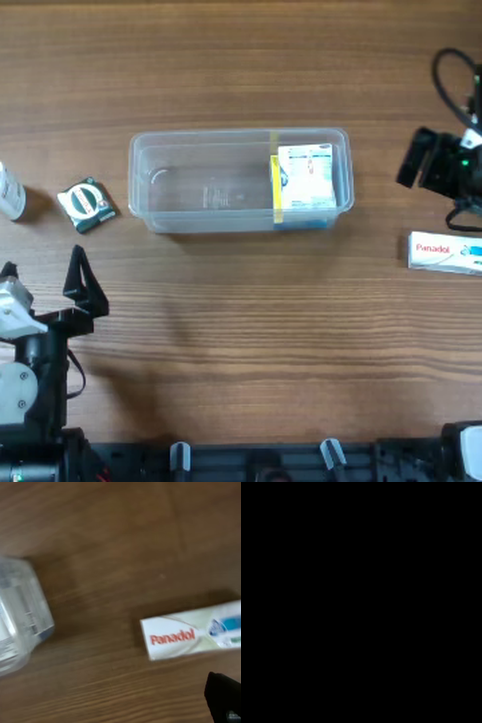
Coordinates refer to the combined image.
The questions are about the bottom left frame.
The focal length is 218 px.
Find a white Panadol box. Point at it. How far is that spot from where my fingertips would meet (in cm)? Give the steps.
Where the fingertips would meet: at (106, 681), depth ≈ 9.5 cm
White Panadol box: at (202, 629), depth ≈ 23.4 cm
Ahead = object depth - fingertip depth = 23.4 - 9.5 = 13.9 cm
Right of the fingertips ≈ 10.3 cm
Down from the fingertips ≈ -0.5 cm
Distance = sqrt(ahead^2 + right^2 + down^2) = sqrt(13.9^2 + 10.3^2 + (-0.5)^2) = 17.3 cm
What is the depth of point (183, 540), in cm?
25.3
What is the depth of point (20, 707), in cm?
32.2
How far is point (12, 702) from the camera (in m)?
0.32
